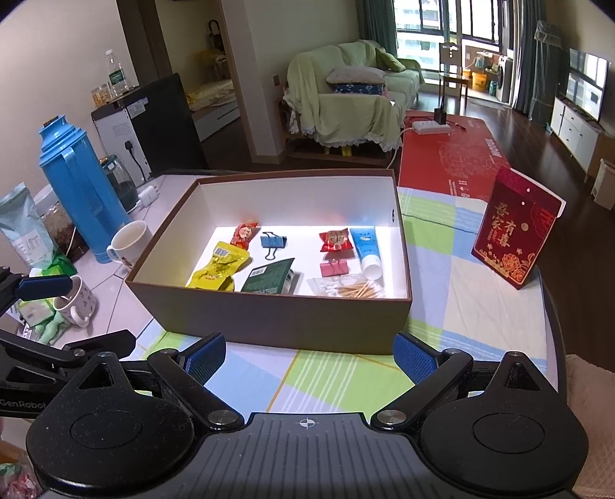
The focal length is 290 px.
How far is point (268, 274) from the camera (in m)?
0.420
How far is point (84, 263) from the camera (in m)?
0.571
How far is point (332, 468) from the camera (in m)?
0.043
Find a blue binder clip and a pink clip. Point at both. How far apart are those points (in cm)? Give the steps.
Blue binder clip: pixel (273, 242), depth ~ 48.7 cm
Pink clip: pixel (334, 267), depth ~ 42.9 cm
Gap in the image plane ~ 10.8 cm
Depth gap = 48.7 - 42.9 = 5.8 cm
Distance = sqrt(gap in the image plane**2 + depth gap**2) = sqrt(10.8**2 + 5.8**2) = 12.3 cm
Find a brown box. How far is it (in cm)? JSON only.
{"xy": [276, 319], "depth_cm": 30.6}
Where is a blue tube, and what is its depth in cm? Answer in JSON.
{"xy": [365, 245], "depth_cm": 41.9}
